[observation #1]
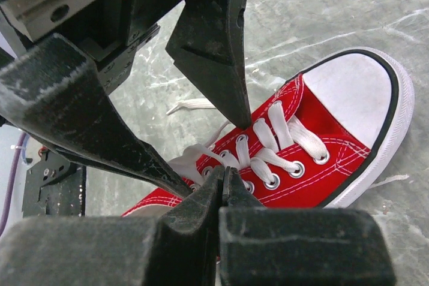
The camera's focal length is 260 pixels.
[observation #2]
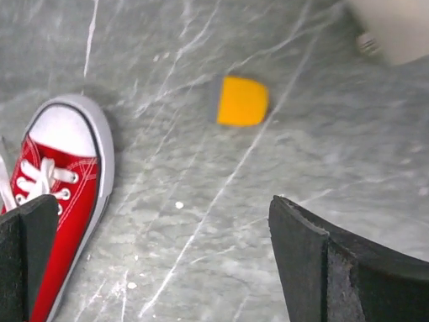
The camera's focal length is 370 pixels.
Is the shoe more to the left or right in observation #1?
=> right
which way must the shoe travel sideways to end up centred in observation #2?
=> right
